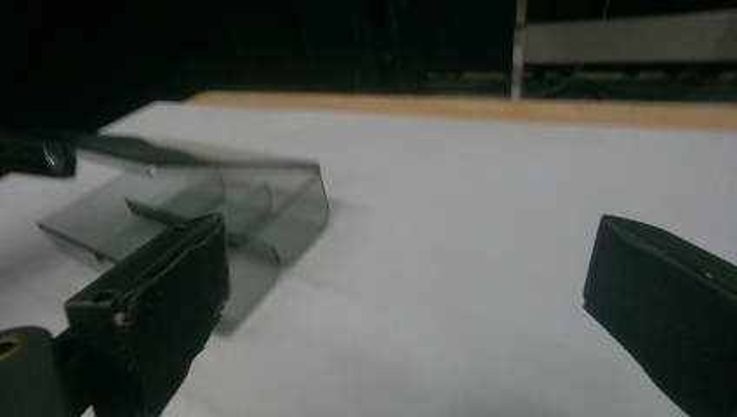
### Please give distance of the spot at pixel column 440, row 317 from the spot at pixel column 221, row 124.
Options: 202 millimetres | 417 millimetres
417 millimetres

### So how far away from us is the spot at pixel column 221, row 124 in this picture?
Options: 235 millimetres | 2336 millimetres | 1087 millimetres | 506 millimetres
506 millimetres

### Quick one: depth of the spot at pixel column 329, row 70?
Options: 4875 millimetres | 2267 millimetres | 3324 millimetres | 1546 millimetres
1546 millimetres

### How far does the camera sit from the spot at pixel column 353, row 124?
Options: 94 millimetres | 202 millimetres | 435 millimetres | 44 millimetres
435 millimetres

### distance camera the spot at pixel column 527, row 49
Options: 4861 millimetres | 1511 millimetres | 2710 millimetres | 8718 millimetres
1511 millimetres

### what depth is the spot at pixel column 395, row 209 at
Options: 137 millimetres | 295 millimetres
295 millimetres

